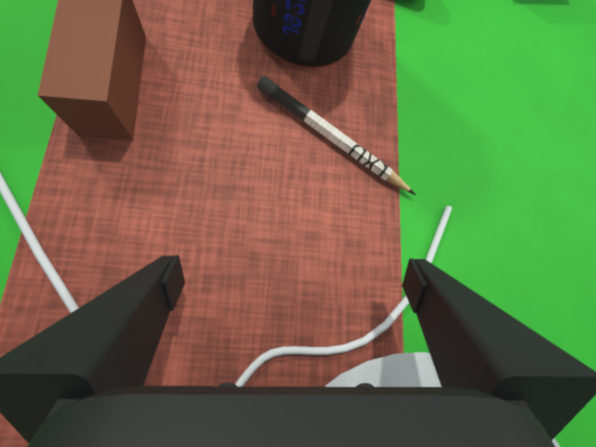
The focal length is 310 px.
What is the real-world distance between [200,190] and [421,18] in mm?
221

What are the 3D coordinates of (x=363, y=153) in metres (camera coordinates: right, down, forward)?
(0.042, -0.045, 0.196)

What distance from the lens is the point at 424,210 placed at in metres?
0.204

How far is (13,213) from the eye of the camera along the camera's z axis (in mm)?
158

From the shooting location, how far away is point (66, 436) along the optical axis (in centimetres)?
6.2

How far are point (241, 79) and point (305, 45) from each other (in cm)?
4.7

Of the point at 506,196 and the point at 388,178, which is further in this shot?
the point at 506,196

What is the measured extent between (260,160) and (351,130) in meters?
0.066

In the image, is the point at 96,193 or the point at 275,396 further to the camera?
the point at 96,193

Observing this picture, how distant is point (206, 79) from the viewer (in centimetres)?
19.9

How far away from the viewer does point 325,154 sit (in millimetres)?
201

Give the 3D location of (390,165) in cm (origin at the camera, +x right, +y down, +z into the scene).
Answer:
(6.2, -4.0, 20.7)

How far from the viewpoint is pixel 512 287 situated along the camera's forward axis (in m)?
0.201

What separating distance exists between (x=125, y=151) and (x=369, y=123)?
0.156 metres

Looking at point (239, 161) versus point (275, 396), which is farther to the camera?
point (239, 161)

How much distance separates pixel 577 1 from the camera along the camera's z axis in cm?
28.2

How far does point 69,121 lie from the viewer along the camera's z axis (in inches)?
6.37
